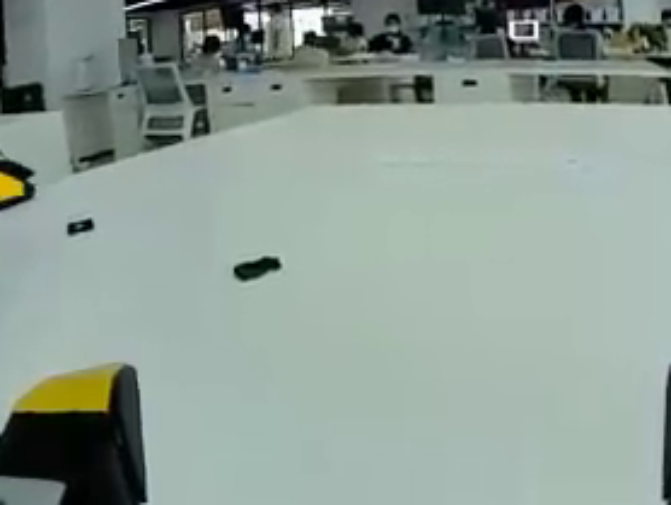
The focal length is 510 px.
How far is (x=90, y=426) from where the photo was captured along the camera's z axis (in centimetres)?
8.7

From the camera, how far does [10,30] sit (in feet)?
13.723

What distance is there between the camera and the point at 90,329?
301 millimetres

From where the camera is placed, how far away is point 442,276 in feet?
1.088

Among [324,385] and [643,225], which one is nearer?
[324,385]

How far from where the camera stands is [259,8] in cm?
507.4

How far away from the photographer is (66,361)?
270mm

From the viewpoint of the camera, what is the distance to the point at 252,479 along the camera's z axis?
19.3cm

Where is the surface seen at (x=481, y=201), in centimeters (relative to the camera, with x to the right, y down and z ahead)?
(13.4, -4.5, 45.8)

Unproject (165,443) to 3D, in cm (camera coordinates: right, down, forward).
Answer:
(-7.8, 8.9, 21.3)

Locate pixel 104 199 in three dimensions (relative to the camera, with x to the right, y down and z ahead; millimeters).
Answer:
(-284, -54, 581)

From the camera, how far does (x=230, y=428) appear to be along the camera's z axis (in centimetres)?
22.1

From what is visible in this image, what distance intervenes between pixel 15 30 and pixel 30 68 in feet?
1.775

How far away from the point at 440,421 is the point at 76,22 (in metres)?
5.159

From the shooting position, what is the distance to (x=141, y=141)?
11.971 ft

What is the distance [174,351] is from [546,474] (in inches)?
7.91

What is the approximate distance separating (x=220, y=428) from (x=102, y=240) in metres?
0.289

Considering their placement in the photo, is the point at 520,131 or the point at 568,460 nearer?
the point at 568,460

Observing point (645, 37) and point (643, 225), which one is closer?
point (643, 225)

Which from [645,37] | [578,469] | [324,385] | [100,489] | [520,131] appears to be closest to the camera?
[100,489]

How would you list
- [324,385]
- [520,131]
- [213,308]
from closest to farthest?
1. [324,385]
2. [213,308]
3. [520,131]

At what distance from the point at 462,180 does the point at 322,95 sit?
2.531m

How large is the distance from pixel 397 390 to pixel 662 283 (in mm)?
184
